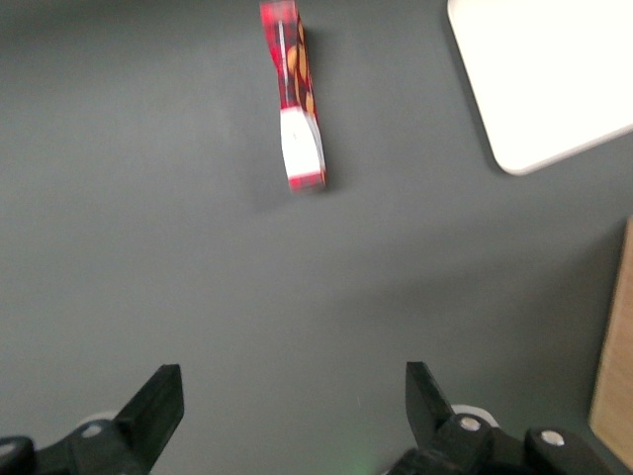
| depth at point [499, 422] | 64.5 centimetres. |
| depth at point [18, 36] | 53.0 centimetres. |
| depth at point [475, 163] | 55.5 centimetres. |
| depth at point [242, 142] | 55.5 centimetres. |
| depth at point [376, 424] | 65.1 centimetres. |
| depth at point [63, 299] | 61.2 centimetres. |
